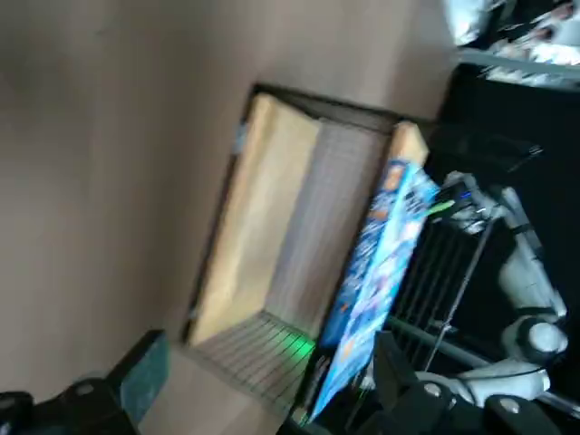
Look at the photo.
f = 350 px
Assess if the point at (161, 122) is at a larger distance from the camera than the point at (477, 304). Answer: no
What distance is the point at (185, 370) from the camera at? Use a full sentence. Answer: In camera coordinates, the point at (185, 370) has a depth of 42.5 centimetres.
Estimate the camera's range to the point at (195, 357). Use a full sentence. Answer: The point at (195, 357) lies at roughly 43.2 centimetres from the camera.
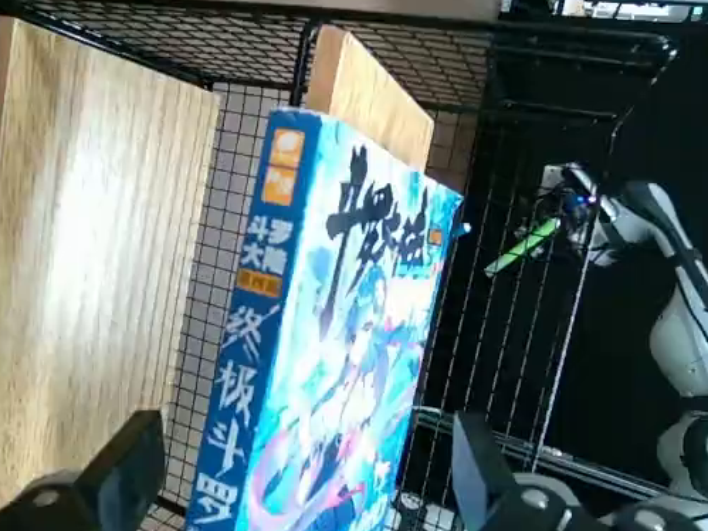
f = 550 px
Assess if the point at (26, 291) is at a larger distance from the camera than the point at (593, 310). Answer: no
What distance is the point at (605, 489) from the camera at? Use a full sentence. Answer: In camera coordinates, the point at (605, 489) has a depth of 129.5 centimetres.
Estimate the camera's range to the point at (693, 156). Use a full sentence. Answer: The point at (693, 156) lies at roughly 118.3 centimetres from the camera.
